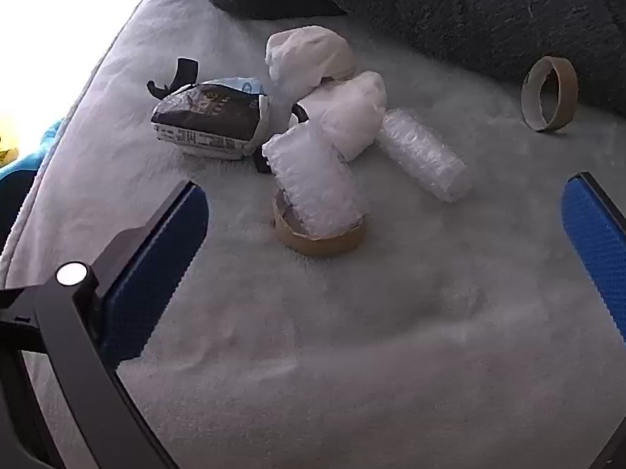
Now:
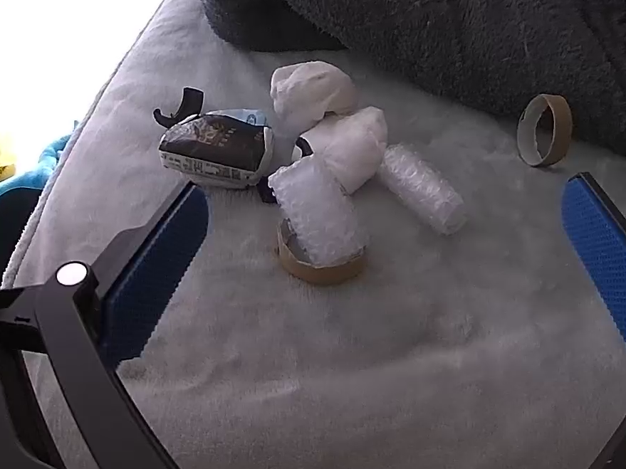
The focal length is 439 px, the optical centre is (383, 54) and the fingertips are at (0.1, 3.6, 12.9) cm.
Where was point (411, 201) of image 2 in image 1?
[412, 168]
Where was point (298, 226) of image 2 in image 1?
[293, 196]
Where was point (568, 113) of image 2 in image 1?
[574, 77]
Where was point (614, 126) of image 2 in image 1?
[622, 89]
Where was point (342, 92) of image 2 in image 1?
[339, 56]
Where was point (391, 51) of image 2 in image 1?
[390, 13]
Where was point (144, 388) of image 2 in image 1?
[139, 369]
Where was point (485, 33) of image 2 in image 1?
out of view
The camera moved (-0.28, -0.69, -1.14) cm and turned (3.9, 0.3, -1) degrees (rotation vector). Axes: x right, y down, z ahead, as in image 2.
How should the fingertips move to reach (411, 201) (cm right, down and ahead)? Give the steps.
Same point in image 1: (412, 168)
Lens distortion: small
Without the rotation = (412, 168) rotated by (-3.9, -0.3, 1) degrees = (408, 201)
Parallax in x = 408 - 411 = -3 px, too small to triangulate
Depth ~ 25.8 cm
Right of the camera ~ 1.7 cm
Down from the camera ~ 9.1 cm
Offset = (right, down, depth) - fingertips = (1.7, 9.1, 25.8) - (0.1, 3.6, 12.9) = (1.6, 5.5, 12.9) cm
If I closed now, would that point be between the fingertips? no
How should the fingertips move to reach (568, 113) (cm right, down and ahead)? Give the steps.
Same point in image 1: (574, 77)
Lens distortion: too large to triangulate
Depth ~ 31.9 cm
Right of the camera ~ 14.4 cm
Down from the camera ~ 4.6 cm
Offset = (right, down, depth) - fingertips = (14.4, 4.6, 31.9) - (0.1, 3.6, 12.9) = (14.3, 1.0, 19.0) cm
If I closed now, would that point be between the fingertips? no
